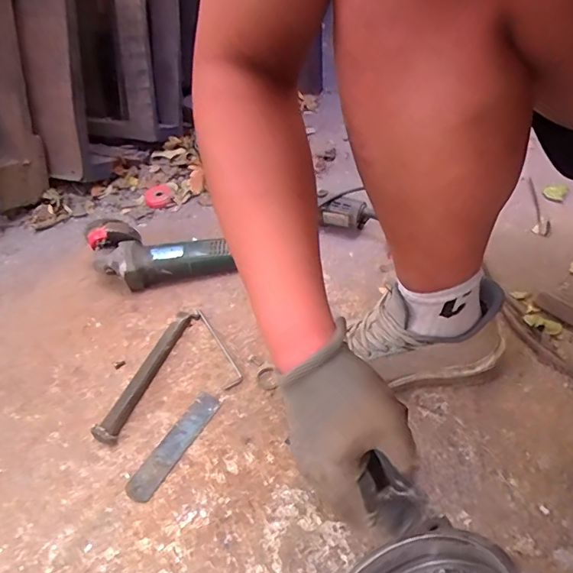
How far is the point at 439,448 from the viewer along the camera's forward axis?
1.822 feet

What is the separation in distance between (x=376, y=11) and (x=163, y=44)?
39.45 inches

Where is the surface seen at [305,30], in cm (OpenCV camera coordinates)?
(1.5, -20.1, 35.1)

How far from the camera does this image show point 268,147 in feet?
1.140

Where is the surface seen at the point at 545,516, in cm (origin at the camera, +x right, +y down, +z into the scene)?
(28.5, 25.4, 49.3)

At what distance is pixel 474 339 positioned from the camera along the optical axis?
1.822ft

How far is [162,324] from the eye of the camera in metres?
0.752

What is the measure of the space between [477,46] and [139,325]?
2.142ft

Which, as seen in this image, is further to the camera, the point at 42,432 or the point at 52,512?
the point at 42,432

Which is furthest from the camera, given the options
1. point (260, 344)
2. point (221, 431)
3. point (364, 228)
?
point (364, 228)

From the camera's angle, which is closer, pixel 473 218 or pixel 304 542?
pixel 473 218

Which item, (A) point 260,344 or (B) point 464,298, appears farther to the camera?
(A) point 260,344

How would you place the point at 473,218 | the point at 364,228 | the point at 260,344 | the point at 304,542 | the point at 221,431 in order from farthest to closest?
the point at 364,228, the point at 260,344, the point at 221,431, the point at 304,542, the point at 473,218

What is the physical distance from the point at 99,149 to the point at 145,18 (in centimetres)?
37.1

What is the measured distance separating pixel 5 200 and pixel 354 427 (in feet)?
3.506

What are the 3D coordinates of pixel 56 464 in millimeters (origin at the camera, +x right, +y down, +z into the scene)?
(-302, 234, 588)

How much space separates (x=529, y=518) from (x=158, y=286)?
649 mm

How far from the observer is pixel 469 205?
14.49 inches

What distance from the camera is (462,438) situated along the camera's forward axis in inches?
22.04

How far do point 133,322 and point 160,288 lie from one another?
0.269 feet

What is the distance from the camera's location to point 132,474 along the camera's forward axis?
0.568 m

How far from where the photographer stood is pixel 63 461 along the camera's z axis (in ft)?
1.932

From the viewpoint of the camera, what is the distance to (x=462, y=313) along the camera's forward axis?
526 mm
